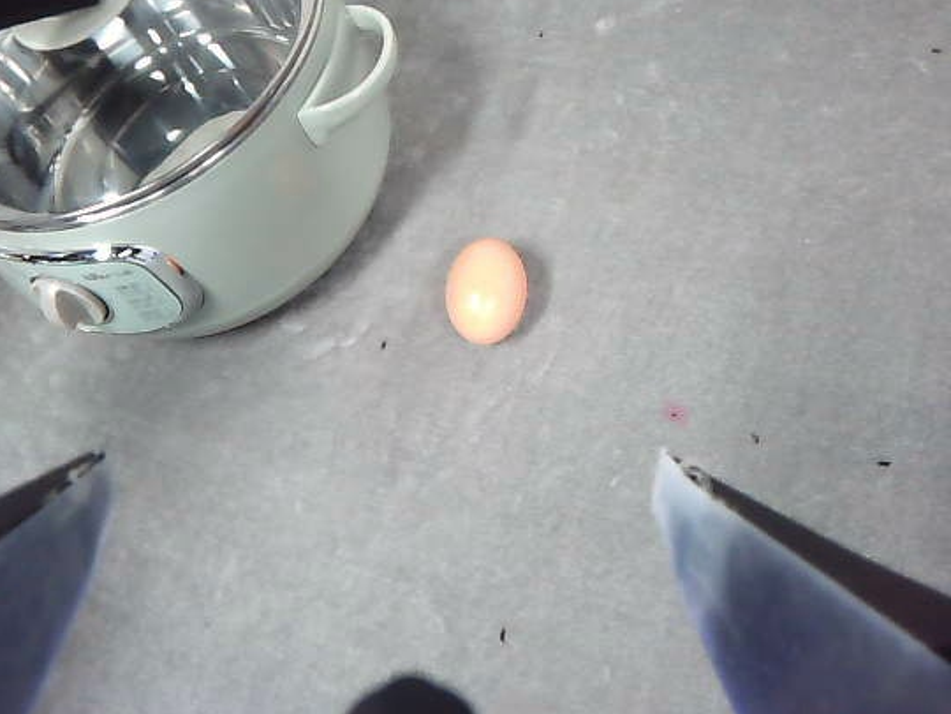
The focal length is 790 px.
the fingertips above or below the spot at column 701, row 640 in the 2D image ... above
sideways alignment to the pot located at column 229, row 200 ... 8.0 centimeters to the left
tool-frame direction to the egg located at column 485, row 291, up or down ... down
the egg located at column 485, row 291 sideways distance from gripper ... 4.3 centimeters to the right
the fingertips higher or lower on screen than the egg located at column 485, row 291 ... lower
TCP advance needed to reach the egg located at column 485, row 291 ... 26.3 centimeters
